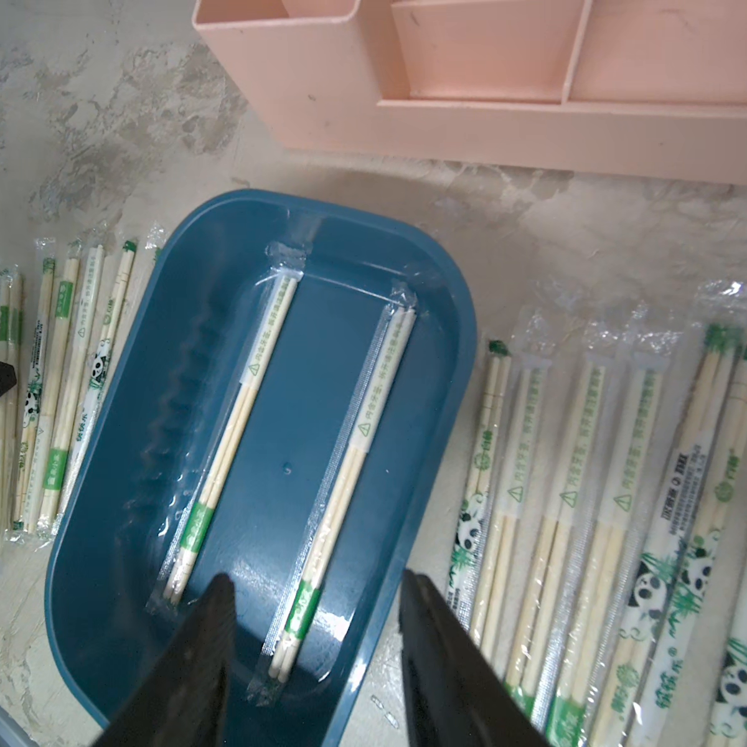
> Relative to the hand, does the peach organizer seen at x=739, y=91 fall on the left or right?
right
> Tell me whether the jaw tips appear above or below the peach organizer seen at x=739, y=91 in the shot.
below
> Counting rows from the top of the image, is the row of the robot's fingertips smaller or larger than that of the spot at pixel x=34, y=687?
smaller
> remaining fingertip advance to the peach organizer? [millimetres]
approx. 131 millimeters
